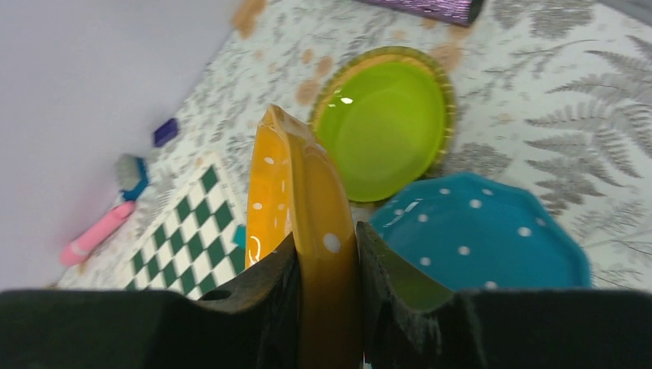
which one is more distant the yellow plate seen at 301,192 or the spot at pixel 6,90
the spot at pixel 6,90
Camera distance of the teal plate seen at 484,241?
roughly 27.4cm
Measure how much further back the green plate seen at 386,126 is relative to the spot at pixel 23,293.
roughly 33.0cm
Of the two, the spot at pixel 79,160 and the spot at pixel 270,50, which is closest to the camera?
the spot at pixel 270,50
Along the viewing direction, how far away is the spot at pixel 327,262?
roughly 11.5cm
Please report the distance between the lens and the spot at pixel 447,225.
roughly 29.4cm
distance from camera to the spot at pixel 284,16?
roughly 53.2cm
